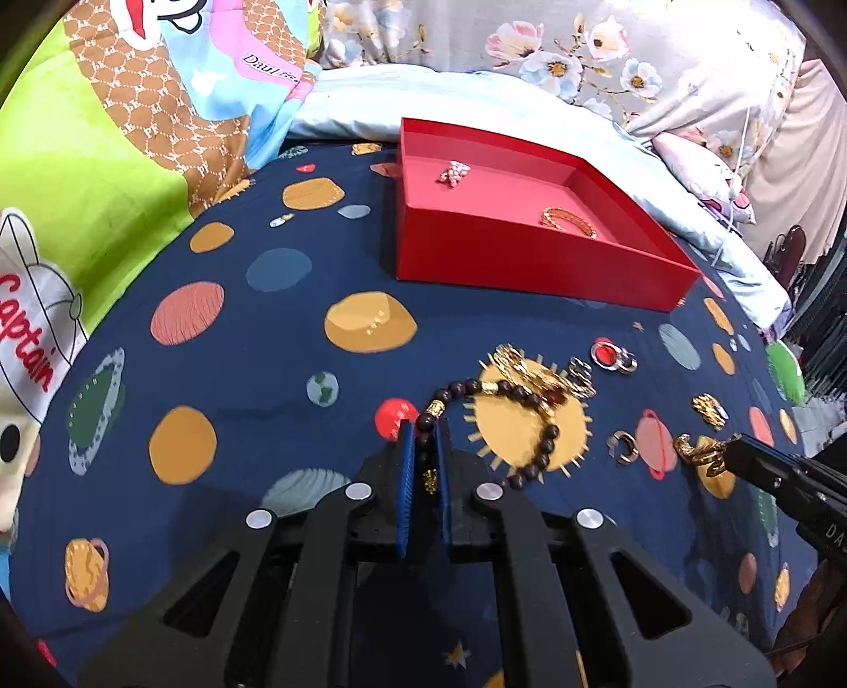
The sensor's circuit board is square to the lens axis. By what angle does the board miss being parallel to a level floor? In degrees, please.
40
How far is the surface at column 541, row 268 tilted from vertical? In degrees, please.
3
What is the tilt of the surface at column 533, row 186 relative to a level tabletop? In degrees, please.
3
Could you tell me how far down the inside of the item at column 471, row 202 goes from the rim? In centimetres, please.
4.8
